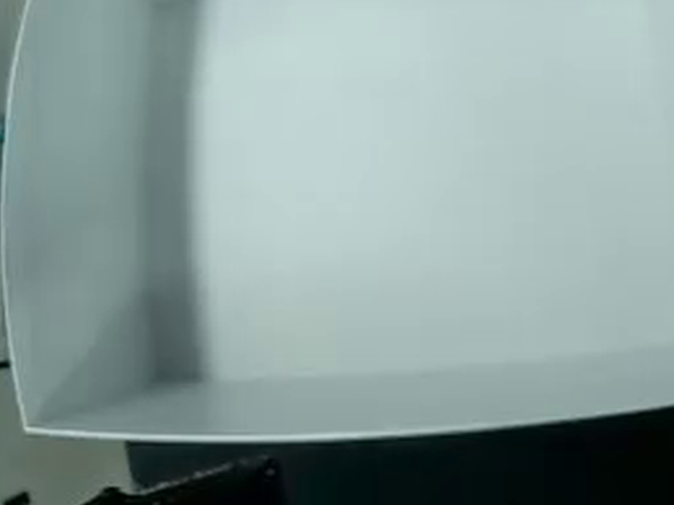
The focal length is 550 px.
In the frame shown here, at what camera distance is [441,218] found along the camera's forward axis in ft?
1.11

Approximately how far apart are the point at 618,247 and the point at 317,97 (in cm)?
22.1

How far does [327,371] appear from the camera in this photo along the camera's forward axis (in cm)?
35.2

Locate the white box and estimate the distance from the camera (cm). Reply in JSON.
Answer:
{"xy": [97, 213], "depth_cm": 33.6}

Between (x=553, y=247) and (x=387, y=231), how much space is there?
0.344ft

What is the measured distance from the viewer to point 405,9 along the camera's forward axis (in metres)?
0.35

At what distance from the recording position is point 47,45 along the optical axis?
0.28 meters

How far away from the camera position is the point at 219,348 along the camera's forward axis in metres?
0.37

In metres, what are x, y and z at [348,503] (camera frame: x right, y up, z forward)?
(0.001, -0.170, 0.347)

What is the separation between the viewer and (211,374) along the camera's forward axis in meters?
0.37

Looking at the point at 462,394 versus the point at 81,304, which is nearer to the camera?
the point at 462,394

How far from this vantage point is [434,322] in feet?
1.10

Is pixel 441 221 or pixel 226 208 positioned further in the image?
pixel 226 208

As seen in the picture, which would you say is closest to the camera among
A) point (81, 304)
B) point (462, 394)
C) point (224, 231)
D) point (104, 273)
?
point (462, 394)

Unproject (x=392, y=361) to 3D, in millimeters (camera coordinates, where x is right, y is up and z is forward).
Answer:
(34, -69, 342)

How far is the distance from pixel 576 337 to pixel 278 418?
7.53 inches

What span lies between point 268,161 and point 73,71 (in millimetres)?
149

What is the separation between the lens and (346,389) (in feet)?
0.98
